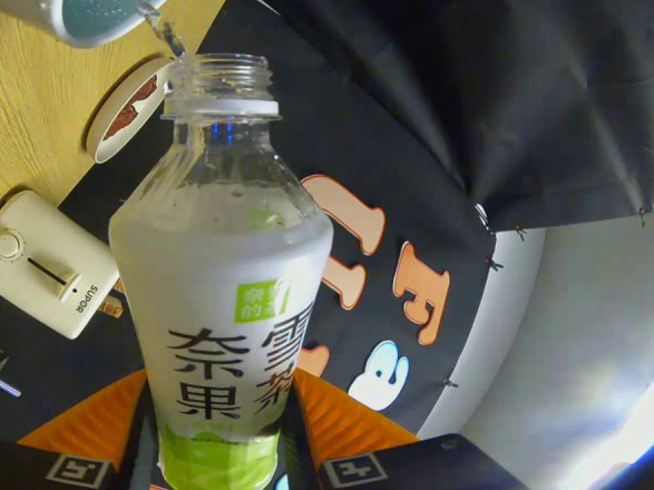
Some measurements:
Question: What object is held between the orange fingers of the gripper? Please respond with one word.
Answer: Bottle

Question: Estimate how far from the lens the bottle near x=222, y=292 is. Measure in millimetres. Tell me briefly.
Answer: From the lens, the bottle near x=222, y=292 is about 75mm away.

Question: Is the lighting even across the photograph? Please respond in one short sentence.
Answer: No, there is a bright glare at the lower right, while the upper right is dark.

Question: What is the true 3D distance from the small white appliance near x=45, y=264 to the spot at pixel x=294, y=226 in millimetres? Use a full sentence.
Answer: distance from the small white appliance near x=45, y=264 to the spot at pixel x=294, y=226 is roughly 331mm

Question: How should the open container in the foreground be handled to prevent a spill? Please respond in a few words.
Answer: Keep it upright and steady.

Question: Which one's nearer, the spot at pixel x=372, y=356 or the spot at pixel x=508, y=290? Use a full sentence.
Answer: Between the spot at pixel x=508, y=290 and the spot at pixel x=372, y=356, the nearer to the camera turns out to be the spot at pixel x=372, y=356.

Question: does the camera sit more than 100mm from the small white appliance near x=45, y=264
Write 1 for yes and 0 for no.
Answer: 1

